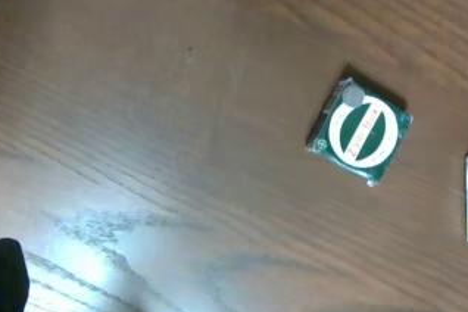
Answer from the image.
Operator: Which way should the gripper drift, right or left, to steer clear of the green packet located at column 361, row 127?
Robot: Left.
Operator: Which half of the picture would contain the green packet located at column 361, row 127, right or left, after a flip that keeps the left and right edges where they are?
Robot: Right.
